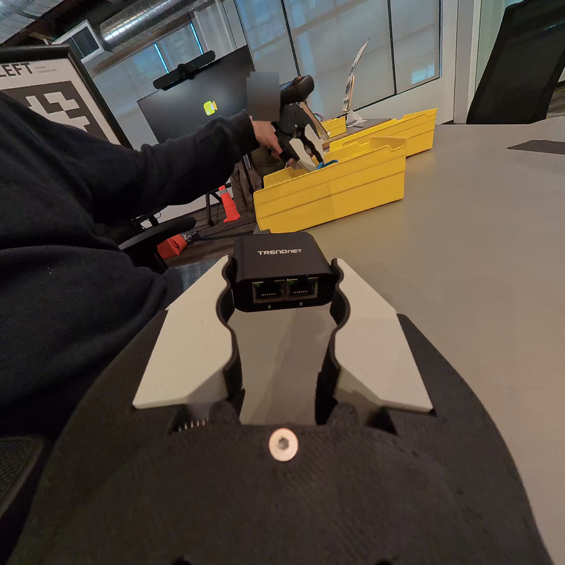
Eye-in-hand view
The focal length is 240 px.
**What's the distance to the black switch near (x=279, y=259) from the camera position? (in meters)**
0.13 m

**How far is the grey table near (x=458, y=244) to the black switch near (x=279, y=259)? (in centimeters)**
27 cm

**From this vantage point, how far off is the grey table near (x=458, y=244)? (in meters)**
0.29 m

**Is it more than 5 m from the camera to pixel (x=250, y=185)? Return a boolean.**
false

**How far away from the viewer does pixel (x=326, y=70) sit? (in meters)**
4.04 m

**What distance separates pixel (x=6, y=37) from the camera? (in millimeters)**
2650 mm

